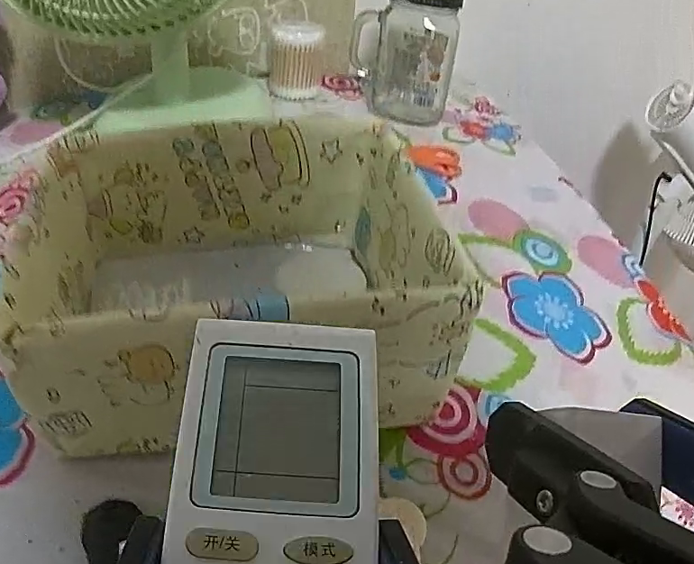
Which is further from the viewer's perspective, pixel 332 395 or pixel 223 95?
pixel 223 95

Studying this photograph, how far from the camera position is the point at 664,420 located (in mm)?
129

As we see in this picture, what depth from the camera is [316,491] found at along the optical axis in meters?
0.11

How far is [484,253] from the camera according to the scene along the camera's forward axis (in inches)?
15.85

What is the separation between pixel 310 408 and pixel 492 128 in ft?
1.72

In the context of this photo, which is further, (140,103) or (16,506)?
(140,103)

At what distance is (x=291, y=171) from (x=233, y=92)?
0.24 meters

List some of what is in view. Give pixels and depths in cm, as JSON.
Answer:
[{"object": "cream cartoon-print storage box", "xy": [239, 281], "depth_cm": 33.2}, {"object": "cotton-swab jar", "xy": [297, 60], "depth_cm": 53.5}]

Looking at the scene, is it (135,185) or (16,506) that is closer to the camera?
(16,506)

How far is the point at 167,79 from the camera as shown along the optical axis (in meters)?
0.47

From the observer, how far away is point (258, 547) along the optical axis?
0.317 feet

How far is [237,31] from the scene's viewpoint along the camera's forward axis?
0.57 meters

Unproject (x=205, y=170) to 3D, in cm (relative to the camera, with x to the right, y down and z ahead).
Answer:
(-8.0, -6.7, 31.3)

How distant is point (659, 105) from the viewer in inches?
26.02

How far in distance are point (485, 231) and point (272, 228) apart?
17.2 cm

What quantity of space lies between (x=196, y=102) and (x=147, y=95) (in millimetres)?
50

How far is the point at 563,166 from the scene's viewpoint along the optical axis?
0.83 m

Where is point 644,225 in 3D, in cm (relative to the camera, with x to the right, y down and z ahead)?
(43.9, -10.0, 73.4)
